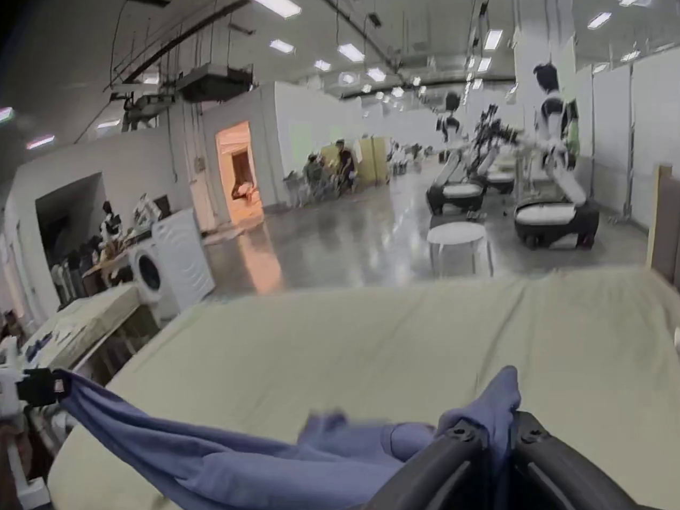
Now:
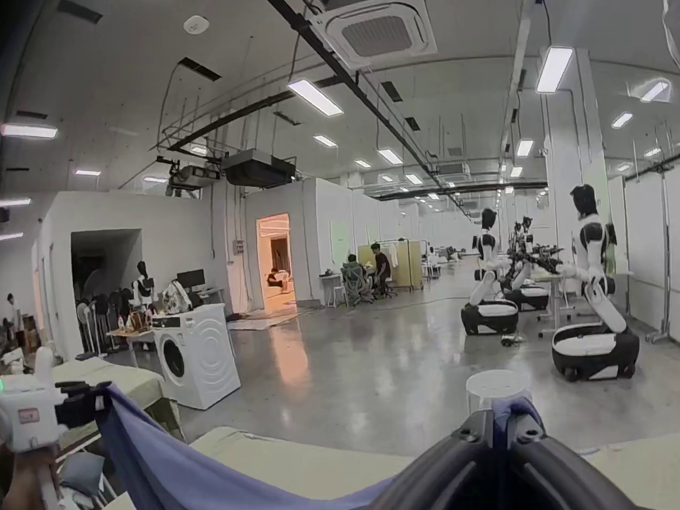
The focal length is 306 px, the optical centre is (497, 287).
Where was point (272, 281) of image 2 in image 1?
[236, 195]
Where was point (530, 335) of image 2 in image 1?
[495, 214]
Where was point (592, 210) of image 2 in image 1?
[554, 87]
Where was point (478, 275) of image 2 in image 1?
[442, 157]
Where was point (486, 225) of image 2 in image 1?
[450, 108]
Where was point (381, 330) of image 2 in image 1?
[348, 220]
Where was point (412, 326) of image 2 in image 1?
[379, 215]
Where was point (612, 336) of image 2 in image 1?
[572, 207]
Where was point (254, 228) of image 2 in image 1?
[213, 144]
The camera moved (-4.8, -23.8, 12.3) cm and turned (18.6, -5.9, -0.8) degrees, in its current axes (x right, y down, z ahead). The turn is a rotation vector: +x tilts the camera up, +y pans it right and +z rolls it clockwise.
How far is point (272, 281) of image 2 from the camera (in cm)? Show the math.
In image 1: (236, 195)
Lens distortion: too large to triangulate
Estimated depth ≈ 661.3 cm
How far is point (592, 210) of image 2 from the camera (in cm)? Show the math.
In image 1: (554, 87)
Lens distortion: too large to triangulate
Estimated depth ≈ 232.1 cm
